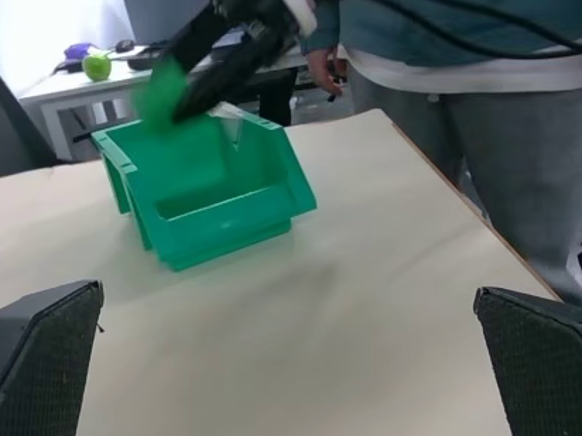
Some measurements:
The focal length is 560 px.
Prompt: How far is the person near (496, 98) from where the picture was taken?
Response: 82.6 cm

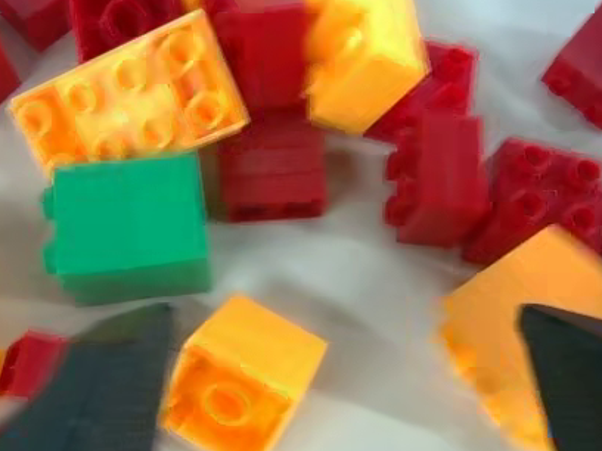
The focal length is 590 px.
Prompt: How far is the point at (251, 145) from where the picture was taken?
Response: 16.8 cm

